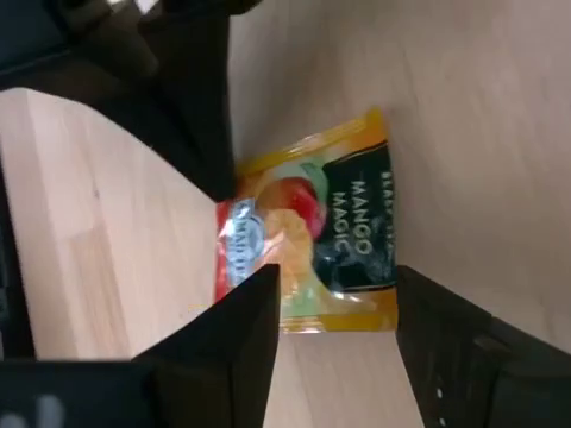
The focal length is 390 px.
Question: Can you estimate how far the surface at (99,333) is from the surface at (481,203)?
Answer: ~7.6 inches

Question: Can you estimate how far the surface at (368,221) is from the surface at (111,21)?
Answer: ~3.5 inches

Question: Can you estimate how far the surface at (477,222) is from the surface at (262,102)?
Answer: ~3.3 inches

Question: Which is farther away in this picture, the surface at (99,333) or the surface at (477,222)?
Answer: The surface at (99,333)

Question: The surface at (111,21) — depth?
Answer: ~4.0 inches

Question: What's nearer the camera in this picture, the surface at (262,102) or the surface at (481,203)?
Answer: The surface at (481,203)

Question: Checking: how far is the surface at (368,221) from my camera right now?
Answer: ~4.6 inches

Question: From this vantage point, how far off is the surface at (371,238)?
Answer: ~4.6 inches

